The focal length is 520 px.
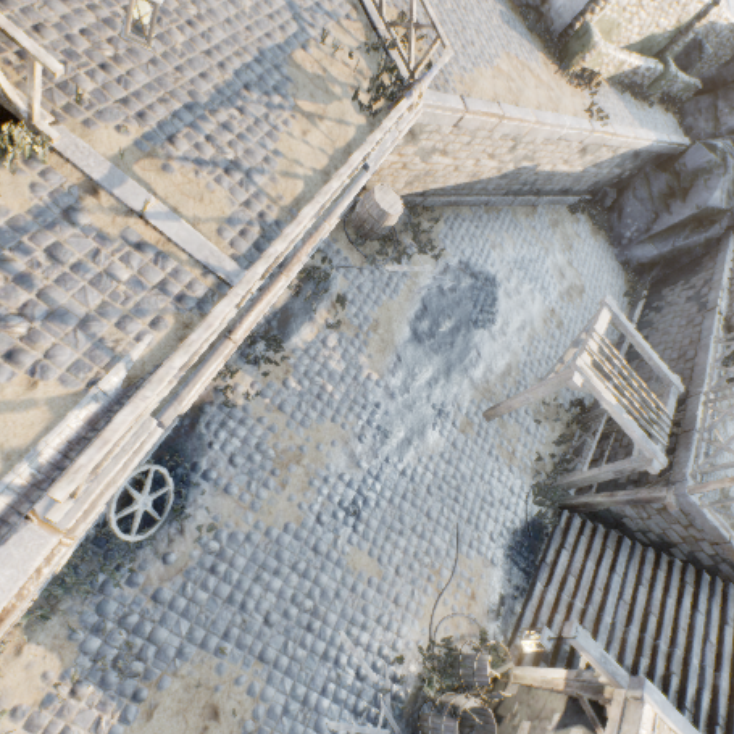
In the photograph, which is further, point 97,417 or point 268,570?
point 268,570

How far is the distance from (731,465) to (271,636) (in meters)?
9.84

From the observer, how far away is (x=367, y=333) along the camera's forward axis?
12408 mm

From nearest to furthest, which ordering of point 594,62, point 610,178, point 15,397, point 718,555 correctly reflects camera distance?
point 15,397 → point 718,555 → point 594,62 → point 610,178

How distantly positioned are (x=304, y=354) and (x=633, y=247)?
1618 centimetres

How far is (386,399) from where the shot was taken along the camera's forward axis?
39.0 ft

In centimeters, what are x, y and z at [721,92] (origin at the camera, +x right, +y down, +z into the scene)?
(1478, -1131, 2171)

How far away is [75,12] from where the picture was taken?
758 centimetres

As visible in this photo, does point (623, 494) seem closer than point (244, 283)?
No

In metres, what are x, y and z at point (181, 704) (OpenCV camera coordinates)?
(-2.76, 5.04, 7.48)

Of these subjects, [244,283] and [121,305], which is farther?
[121,305]

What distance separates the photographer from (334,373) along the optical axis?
450 inches

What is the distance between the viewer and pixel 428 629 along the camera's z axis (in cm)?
1000

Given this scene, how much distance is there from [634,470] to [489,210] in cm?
977

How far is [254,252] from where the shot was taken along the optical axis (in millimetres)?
7465

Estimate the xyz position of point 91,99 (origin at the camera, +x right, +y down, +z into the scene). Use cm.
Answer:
(-358, -346, 713)

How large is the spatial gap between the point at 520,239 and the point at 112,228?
14261 mm

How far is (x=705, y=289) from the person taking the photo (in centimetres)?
1787

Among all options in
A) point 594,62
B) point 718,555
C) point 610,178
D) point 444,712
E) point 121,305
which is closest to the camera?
point 121,305

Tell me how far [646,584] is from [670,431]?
3.93 metres

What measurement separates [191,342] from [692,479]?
36.0 feet

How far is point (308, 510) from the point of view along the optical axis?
978 cm

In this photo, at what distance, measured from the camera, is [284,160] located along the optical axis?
8.54 metres
